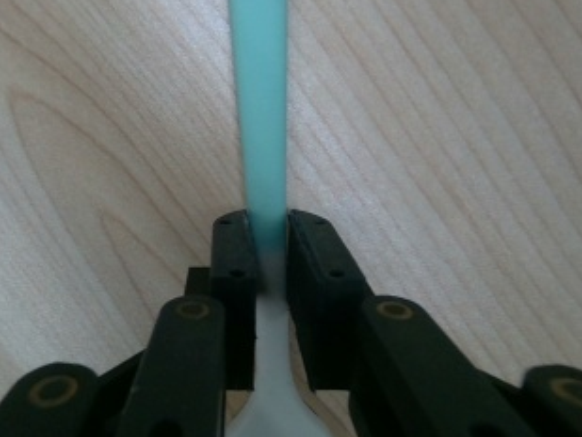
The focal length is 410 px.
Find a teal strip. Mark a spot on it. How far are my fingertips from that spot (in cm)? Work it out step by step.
Where the fingertips would meet: at (265, 242), depth ~ 11.2 cm
Teal strip: at (258, 93), depth ~ 10.2 cm
Ahead = object depth - fingertip depth = 10.2 - 11.2 = -1.0 cm
Right of the fingertips ~ -0.2 cm
Down from the fingertips ~ -3.8 cm
Straight-line distance = sqrt(ahead**2 + right**2 + down**2) = sqrt((-1.0)**2 + (-0.2)**2 + (-3.8)**2) = 3.9 cm
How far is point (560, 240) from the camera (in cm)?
11.1
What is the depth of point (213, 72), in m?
0.105
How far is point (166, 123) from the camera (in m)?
0.107
